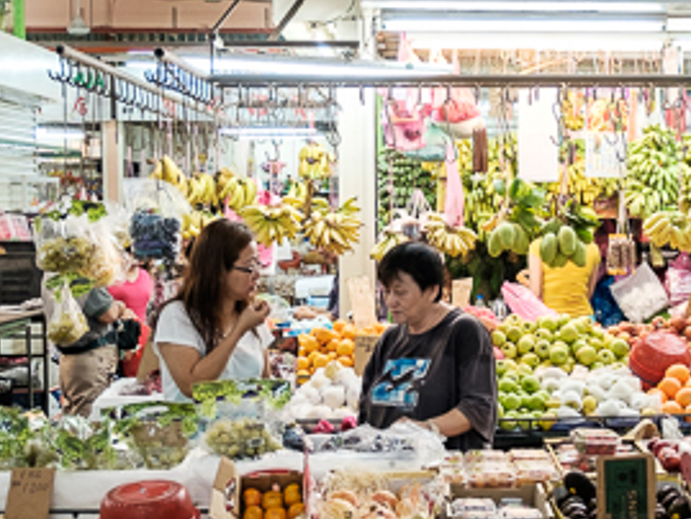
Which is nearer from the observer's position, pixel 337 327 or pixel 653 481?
pixel 653 481

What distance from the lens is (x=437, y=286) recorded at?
15.0ft

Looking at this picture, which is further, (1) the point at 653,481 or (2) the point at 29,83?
(2) the point at 29,83

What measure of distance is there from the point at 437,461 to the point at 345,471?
354mm

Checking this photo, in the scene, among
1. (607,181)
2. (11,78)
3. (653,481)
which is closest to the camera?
(653,481)

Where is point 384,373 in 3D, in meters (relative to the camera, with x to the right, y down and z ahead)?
(0.16, 0.46, 4.63)

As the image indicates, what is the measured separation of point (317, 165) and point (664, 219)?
3.69 metres

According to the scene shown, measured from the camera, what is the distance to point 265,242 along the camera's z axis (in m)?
6.67

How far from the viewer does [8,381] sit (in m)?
9.17

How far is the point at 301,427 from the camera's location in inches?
204

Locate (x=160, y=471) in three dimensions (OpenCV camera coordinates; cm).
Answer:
(-58, 68, 376)

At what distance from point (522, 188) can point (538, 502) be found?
358 centimetres

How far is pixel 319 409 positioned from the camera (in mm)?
5673

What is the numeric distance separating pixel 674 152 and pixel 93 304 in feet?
12.3

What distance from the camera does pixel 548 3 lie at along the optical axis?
575cm

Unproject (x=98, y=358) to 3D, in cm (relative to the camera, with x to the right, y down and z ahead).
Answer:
(-169, 69, 821)

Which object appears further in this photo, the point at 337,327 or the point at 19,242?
the point at 19,242

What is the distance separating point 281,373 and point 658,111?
281cm

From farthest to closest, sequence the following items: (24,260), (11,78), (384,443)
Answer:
(11,78) → (24,260) → (384,443)

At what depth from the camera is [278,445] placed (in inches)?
155

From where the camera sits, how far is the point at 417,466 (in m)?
3.63

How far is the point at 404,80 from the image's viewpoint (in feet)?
17.7

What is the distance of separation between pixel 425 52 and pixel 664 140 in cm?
222
